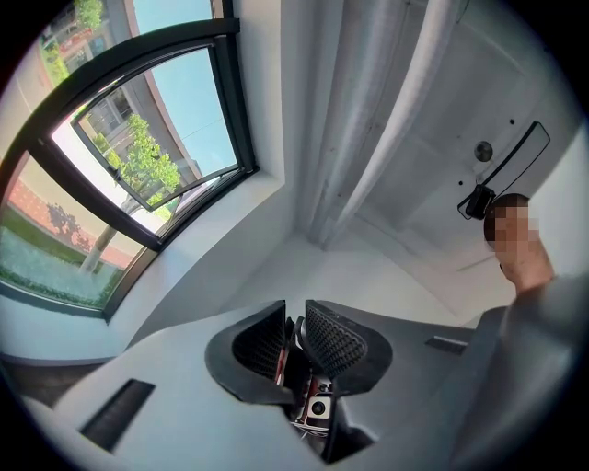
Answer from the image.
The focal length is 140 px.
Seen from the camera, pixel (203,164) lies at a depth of 75.0 centimeters.
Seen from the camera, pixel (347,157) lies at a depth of 70.5 centimeters.
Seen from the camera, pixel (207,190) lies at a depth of 83.3 centimeters.
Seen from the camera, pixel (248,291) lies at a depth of 152.6 centimeters.
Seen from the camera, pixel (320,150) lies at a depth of 78.6 centimeters.
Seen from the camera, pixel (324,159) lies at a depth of 81.8 centimeters.
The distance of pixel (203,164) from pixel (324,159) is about 77.9 centimeters.
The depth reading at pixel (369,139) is 140.7 centimeters.
